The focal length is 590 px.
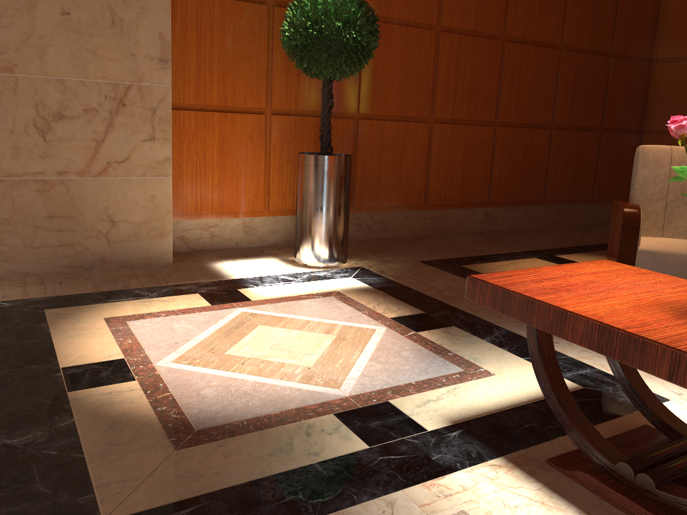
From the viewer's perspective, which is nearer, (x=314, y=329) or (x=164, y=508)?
(x=164, y=508)

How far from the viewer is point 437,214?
567 centimetres

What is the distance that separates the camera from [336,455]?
72.5 inches

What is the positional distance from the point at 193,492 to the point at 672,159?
360cm

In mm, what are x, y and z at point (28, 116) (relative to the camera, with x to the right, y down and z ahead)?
(-1854, -691, 3499)

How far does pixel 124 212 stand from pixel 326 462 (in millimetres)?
2618

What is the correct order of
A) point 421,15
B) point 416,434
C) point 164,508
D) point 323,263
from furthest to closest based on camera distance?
point 421,15 > point 323,263 > point 416,434 > point 164,508

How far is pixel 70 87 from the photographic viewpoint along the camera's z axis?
3.58 metres

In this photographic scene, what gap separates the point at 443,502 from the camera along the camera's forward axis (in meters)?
1.64

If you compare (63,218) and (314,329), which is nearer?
(314,329)

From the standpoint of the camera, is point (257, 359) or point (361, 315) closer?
point (257, 359)

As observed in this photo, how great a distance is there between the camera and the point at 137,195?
3.89m

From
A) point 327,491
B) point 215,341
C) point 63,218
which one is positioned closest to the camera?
point 327,491

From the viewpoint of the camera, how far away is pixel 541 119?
20.0ft

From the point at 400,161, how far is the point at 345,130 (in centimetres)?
63

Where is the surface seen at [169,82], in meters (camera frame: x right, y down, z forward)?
(-1.13, -0.99, 3.86)

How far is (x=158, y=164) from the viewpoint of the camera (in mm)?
3926

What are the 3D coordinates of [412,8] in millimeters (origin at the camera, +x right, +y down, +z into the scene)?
(593, -1925, 5076)

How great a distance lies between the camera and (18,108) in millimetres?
3465

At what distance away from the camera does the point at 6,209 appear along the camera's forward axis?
3529mm

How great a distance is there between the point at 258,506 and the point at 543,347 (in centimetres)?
101

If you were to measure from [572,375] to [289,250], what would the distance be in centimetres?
262

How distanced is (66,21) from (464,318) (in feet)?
9.43
